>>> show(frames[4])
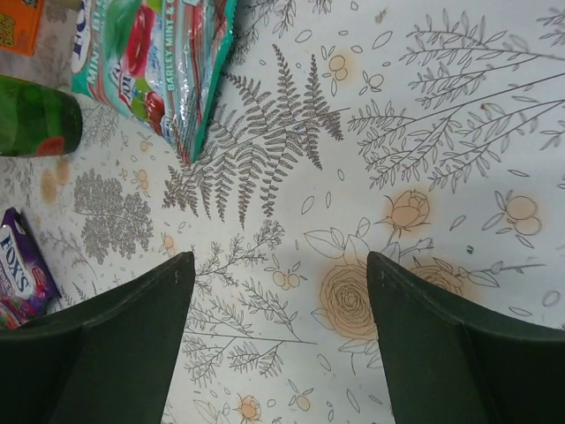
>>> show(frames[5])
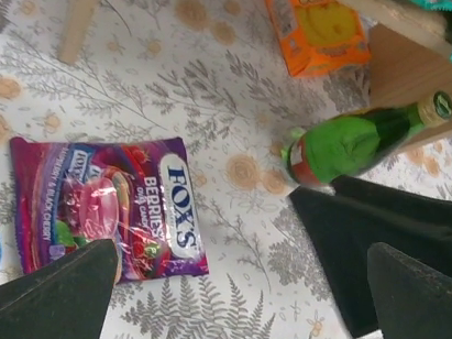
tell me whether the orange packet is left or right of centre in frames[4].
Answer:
left
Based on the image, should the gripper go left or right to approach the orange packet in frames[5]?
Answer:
right
